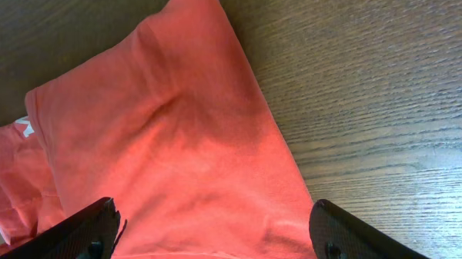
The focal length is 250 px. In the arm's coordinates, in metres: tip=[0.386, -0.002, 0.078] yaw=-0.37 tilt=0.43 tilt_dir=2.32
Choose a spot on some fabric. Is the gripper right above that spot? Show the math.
Fabric: at (155, 136)
Where the gripper would land: (260, 143)
Offset right in the picture ≈ -0.081 m
Offset up in the picture ≈ -0.004 m
Picture right, in the arm's axes = (cos(yaw), sin(yaw)) = (cos(-0.37), sin(-0.37)) = (0.932, -0.362)
Picture up, in the arm's axes = (-sin(yaw), cos(yaw)) = (0.362, 0.932)
Move = offset right × picture right + offset up × picture up = -0.081 × (0.932, -0.362) + (-0.004) × (0.362, 0.932) = (-0.077, 0.026) m
Target = tip + move = (0.386, -0.002) + (-0.077, 0.026) = (0.309, 0.024) m
Distance to move = √((-0.077)² + 0.026²) = 0.081 m
Lined up (within 0.02 m)? 0.081 ≥ 0.02, so no
